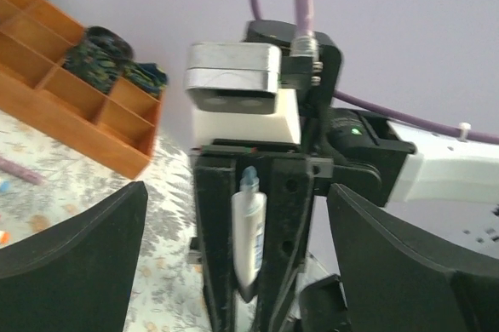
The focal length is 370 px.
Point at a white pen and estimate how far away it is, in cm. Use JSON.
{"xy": [249, 200], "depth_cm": 18.2}
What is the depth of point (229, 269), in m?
0.188
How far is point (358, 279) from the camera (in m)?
0.110
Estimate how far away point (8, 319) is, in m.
0.061
